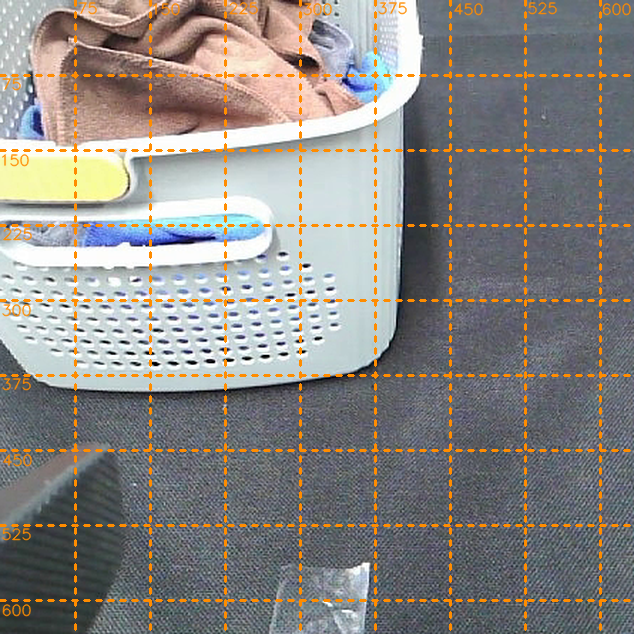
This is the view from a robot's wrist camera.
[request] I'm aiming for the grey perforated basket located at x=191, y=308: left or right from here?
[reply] Left for the grey perforated basket located at x=191, y=308.
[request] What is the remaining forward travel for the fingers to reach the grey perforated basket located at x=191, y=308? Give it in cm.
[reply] The grey perforated basket located at x=191, y=308 is 23.5 cm ahead.
